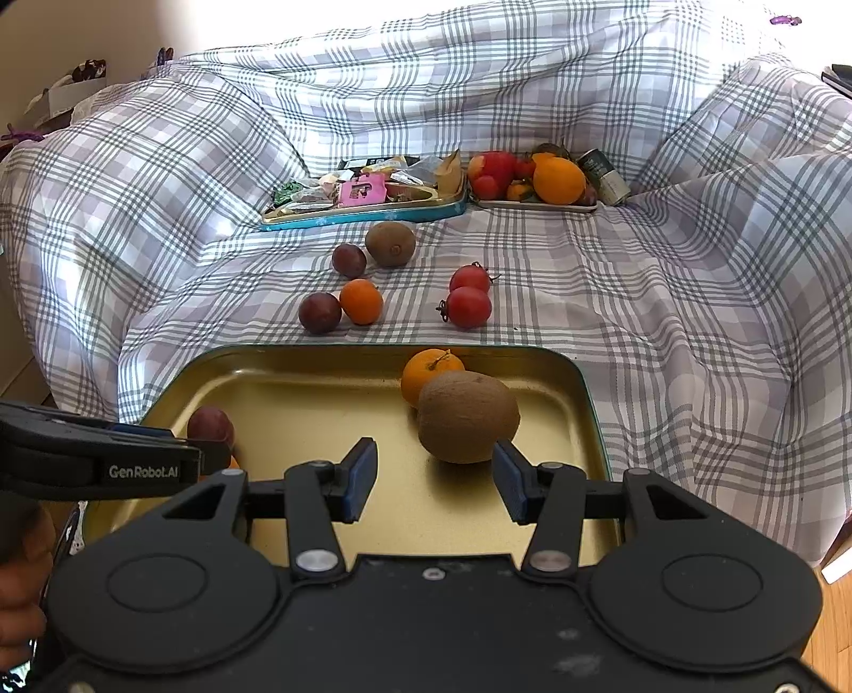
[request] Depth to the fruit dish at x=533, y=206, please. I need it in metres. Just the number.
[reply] 0.515
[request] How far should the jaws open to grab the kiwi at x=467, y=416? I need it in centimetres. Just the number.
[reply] 5.9
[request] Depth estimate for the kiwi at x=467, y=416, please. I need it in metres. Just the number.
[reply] 0.213
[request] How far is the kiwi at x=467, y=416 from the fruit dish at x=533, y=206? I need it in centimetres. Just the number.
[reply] 40.1
